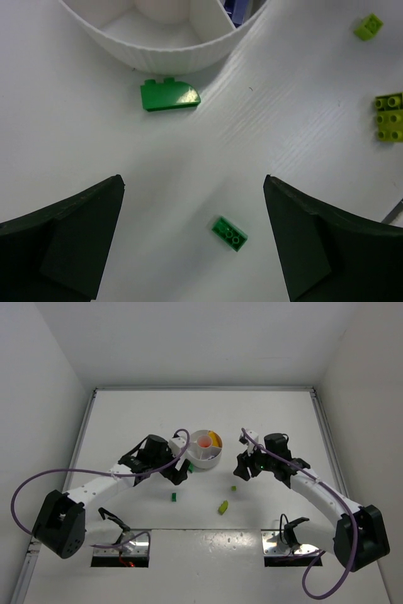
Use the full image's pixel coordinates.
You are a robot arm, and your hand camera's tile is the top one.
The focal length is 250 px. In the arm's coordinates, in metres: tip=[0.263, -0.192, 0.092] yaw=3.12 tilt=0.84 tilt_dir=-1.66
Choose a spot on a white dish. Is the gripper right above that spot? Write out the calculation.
White dish: at (170, 60)
Spot straight below the gripper: (188, 167)
Error right in the picture ≈ -0.014 m
Error up in the picture ≈ 0.078 m
Picture right, in the arm's axes = (cos(yaw), sin(yaw)) = (cos(3.12), sin(3.12)) = (-1.000, 0.022)
Picture up, in the arm's axes = (-sin(yaw), cos(yaw)) = (-0.022, -1.000)
Move = error right × picture right + error up × picture up = -0.014 × (-1.000, 0.022) + 0.078 × (-0.022, -1.000) = (0.012, -0.078) m
Target = tip + move = (0.263, -0.192) + (0.012, -0.078) = (0.275, -0.270) m
Length of the move = √(0.012² + (-0.078)²) = 0.079 m
Lined up (within 0.02 m)? 0.079 ≥ 0.02, so no
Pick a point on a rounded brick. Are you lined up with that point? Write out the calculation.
Rounded brick: at (169, 95)
Spot straight below the gripper: (188, 167)
Error right in the picture ≈ -0.016 m
Error up in the picture ≈ 0.062 m
Picture right, in the arm's axes = (cos(yaw), sin(yaw)) = (cos(3.12), sin(3.12)) = (-1.000, 0.022)
Picture up, in the arm's axes = (-sin(yaw), cos(yaw)) = (-0.022, -1.000)
Move = error right × picture right + error up × picture up = -0.016 × (-1.000, 0.022) + 0.062 × (-0.022, -1.000) = (0.015, -0.062) m
Target = tip + move = (0.263, -0.192) + (0.015, -0.062) = (0.278, -0.254) m
Length of the move = √(0.015² + (-0.062)²) = 0.064 m
Lined up (within 0.02 m)? 0.064 ≥ 0.02, so no
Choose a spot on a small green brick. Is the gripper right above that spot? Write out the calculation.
Small green brick: at (229, 233)
Spot straight below the gripper: (188, 167)
Error right in the picture ≈ 0.037 m
Error up in the picture ≈ -0.063 m
Picture right, in the arm's axes = (cos(yaw), sin(yaw)) = (cos(3.12), sin(3.12)) = (-1.000, 0.022)
Picture up, in the arm's axes = (-sin(yaw), cos(yaw)) = (-0.022, -1.000)
Move = error right × picture right + error up × picture up = 0.037 × (-1.000, 0.022) + (-0.063) × (-0.022, -1.000) = (-0.036, 0.064) m
Target = tip + move = (0.263, -0.192) + (-0.036, 0.064) = (0.227, -0.128) m
Length of the move = √((-0.036)² + 0.064²) = 0.073 m
Lined up (within 0.02 m)? 0.073 ≥ 0.02, so no
